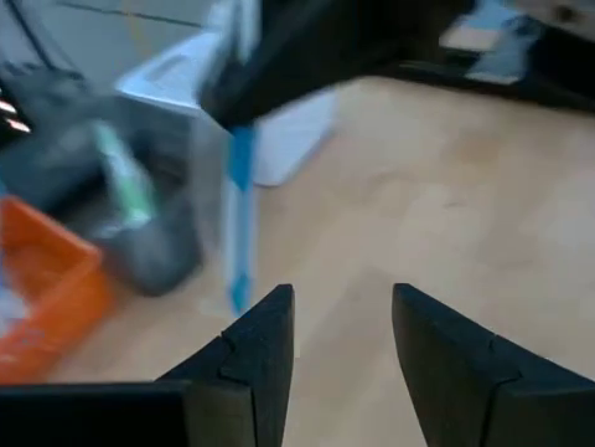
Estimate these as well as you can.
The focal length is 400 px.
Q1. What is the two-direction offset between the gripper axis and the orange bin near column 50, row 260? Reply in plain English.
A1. The alignment correction needed for the orange bin near column 50, row 260 in the gripper's frame is 24.1 cm left and 9.6 cm down.

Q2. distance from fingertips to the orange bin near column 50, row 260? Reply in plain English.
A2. Right now, the orange bin near column 50, row 260 is 34.9 cm from the gripper tips.

